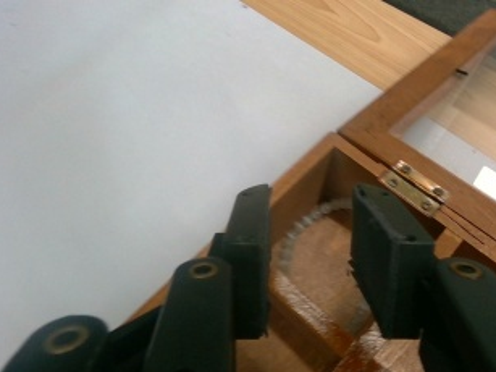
- the brass hinge at pixel (403,180) maximum length: 0.025 metres
- the brass hinge at pixel (403,180) depth: 0.145 metres
